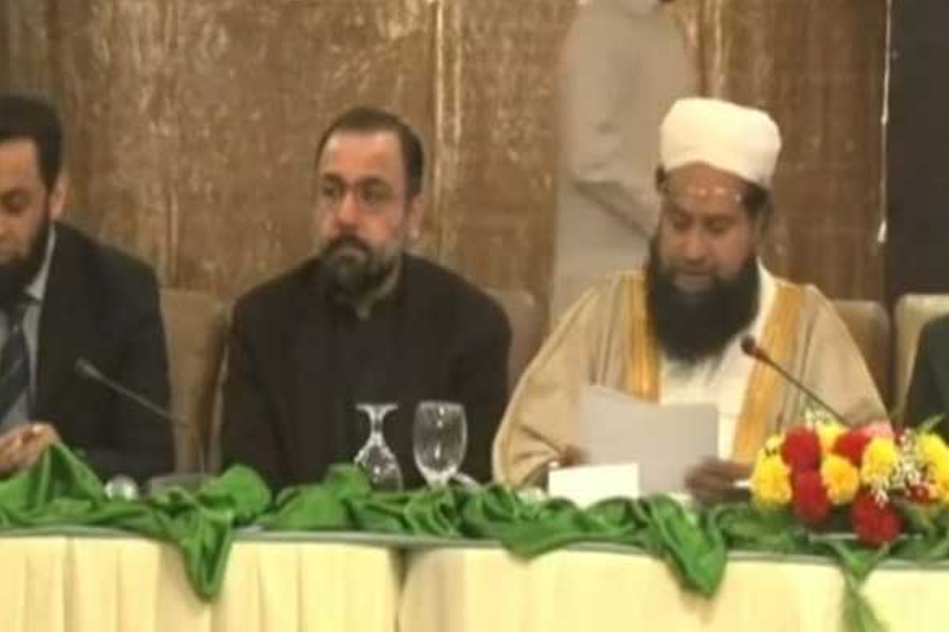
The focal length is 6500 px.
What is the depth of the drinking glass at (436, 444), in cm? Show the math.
Opposite edges: (439, 401), (439, 488)
True size across the line of sight: about 14.3 cm
Apparent size = 488 - 401 = 87 px
Depth = focal length * true size / apparent size = 6500 * 14.3 / 87 = 1068.4 cm
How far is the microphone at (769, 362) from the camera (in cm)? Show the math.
Opposite edges: (744, 336), (845, 425)
True size across the line of sight: about 22.9 cm
Apparent size = sqrt((845 - 744)^2 + (425 - 336)^2) = 135 px
Depth = focal length * true size / apparent size = 6500 * 22.9 / 135 = 1102.6 cm
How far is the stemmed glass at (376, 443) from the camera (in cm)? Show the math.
Opposite edges: (372, 402), (378, 490)
True size across the line of sight: about 15.0 cm
Apparent size = sqrt((378 - 372)^2 + (490 - 402)^2) = 88 px
Depth = focal length * true size / apparent size = 6500 * 15.0 / 88 = 1108.0 cm
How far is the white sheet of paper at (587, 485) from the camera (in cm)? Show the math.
Opposite edges: (546, 490), (640, 478)
True size across the line of sight: about 15.3 cm
Apparent size = sqrt((640 - 546)^2 + (490 - 478)^2) = 95 px
Depth = focal length * true size / apparent size = 6500 * 15.3 / 95 = 1046.8 cm
